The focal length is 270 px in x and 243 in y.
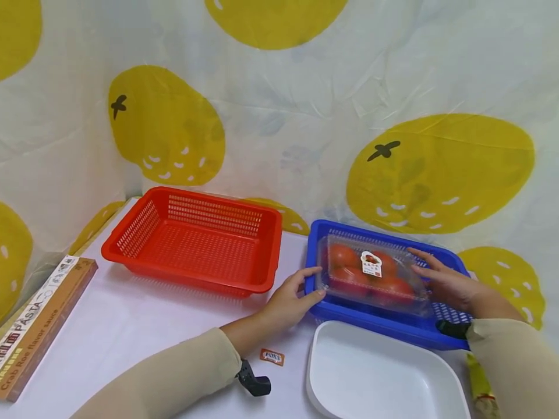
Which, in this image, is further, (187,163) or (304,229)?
(304,229)

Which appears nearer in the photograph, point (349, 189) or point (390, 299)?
point (390, 299)

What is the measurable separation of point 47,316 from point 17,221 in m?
0.199

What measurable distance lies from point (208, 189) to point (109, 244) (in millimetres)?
296

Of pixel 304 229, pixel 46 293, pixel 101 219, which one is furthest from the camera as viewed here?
pixel 304 229

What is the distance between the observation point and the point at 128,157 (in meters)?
0.704

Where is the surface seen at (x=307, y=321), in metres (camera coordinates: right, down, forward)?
(0.058, 0.261, 0.589)

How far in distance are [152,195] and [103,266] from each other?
0.711 feet

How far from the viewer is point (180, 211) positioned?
71.6cm

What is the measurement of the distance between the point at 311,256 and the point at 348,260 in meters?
0.092

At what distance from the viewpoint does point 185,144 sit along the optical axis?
642 mm

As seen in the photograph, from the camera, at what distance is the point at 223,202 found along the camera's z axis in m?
0.693

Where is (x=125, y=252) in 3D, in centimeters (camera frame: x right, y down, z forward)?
(-33.8, 10.6, 56.1)

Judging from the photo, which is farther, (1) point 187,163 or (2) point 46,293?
(1) point 187,163

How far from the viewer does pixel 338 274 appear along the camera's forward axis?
61.4cm

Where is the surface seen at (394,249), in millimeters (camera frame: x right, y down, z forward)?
(270, 106, 698)

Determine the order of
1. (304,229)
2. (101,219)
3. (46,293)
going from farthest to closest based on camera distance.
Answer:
1. (304,229)
2. (101,219)
3. (46,293)

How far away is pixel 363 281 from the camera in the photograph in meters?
0.609

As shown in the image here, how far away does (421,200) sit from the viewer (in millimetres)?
665

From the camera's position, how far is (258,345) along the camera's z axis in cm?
44.9

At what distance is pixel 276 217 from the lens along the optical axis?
0.675 m

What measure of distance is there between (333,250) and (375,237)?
12.6 cm

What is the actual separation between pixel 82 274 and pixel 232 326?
349 mm
